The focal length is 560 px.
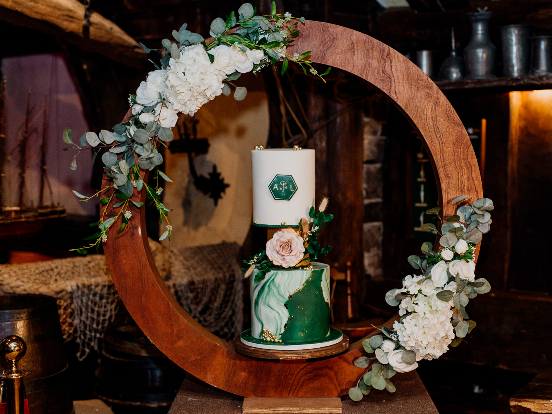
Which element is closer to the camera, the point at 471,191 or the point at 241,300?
the point at 471,191

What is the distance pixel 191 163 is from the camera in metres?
4.41

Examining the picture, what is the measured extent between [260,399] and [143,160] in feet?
2.64

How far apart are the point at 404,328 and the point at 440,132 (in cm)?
57

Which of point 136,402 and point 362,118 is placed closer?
point 136,402

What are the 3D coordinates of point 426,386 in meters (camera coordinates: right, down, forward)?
(0.88, 1.05, 3.25)

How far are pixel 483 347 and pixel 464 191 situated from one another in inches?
80.2

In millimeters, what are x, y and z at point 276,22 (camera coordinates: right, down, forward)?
(1, -511, 1552)

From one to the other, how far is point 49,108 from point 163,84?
8.06 ft

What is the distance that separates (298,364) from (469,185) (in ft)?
2.45

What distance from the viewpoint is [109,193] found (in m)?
1.66

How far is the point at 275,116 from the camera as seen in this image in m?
3.35

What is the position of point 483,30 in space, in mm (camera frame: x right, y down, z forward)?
(1106, -942, 2963)

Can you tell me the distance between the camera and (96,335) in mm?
3114

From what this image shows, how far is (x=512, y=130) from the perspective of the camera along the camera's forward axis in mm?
3221

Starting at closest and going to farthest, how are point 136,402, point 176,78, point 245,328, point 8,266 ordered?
point 176,78 → point 136,402 → point 8,266 → point 245,328

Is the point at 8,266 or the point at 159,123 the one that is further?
the point at 8,266

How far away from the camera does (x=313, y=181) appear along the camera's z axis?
1.68 meters

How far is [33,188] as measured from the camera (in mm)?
3443

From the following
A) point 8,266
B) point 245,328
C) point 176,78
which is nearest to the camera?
point 176,78

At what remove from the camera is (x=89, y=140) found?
154 centimetres

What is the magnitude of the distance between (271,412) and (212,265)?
2253 mm

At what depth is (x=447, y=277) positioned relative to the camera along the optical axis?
1.51 meters
